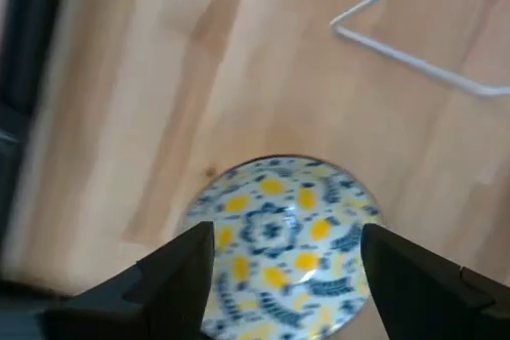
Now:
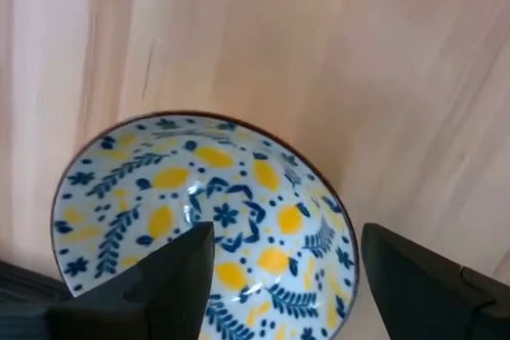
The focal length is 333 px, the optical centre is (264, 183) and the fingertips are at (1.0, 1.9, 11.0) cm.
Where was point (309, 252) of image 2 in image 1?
[337, 251]
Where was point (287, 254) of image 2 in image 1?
[318, 255]
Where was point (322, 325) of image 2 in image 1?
[357, 295]
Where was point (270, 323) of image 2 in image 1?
[314, 304]
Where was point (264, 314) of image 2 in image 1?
[305, 301]
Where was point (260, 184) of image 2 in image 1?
[300, 205]
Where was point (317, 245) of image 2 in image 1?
[347, 243]
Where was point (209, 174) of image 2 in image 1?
[263, 200]
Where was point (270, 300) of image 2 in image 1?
[310, 289]
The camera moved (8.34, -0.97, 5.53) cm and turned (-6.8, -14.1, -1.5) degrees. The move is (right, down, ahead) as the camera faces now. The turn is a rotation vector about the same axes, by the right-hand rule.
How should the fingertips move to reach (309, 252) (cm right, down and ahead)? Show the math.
Match in image 1: (337, 251)
Lens distortion: small
Corrected for the turn = (337, 251) rotated by (6.8, 14.1, 1.5) degrees = (426, 218)
Shift in x = 426 - 309 = 117 px
Pixels from centre = 426 - 264 = 162 px
Depth = (focal length * move right - pixels from centre * move ahead) / shift = (333 * 8.34 - 162 * 5.53) / 117 = (2777.22 - 895.86) / 117 = 1881.36 / 117 = 16.1 cm
Right of the camera = (x - centre x) * depth / focal length = (309 - 264) * 16.1 / 333 = 2.2 cm
Down from the camera = (y - centre y) * depth / focal length = (252 - 183) * 16.1 / 333 = 3.3 cm
Offset = (right, down, depth) - fingertips = (2.2, 3.3, 16.1) - (1.0, 1.9, 11.0) = (1.2, 1.4, 5.1) cm
Between the fingers? no
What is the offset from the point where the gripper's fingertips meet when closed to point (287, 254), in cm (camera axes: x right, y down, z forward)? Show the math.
Match in image 1: (318, 255)
Lens distortion: small
Corrected for the turn = (318, 255) rotated by (6.8, 14.1, 1.5) degrees = (404, 221)
Shift in x = 404 - 287 = 117 px
Pixels from centre = 404 - 264 = 140 px
Depth = (focal length * move right - pixels from centre * move ahead) / shift = (333 * 8.34 - 140 * 5.53) / 117 = (2777.22 - 774.2) / 117 = 2003.02 / 117 = 17.1 cm
Right of the camera = (x - centre x) * depth / focal length = (287 - 264) * 17.1 / 333 = 1.2 cm
Down from the camera = (y - centre y) * depth / focal length = (254 - 183) * 17.1 / 333 = 3.6 cm
Offset = (right, down, depth) - fingertips = (1.2, 3.6, 17.1) - (1.0, 1.9, 11.0) = (0.2, 1.7, 6.1) cm
Between the fingers? no
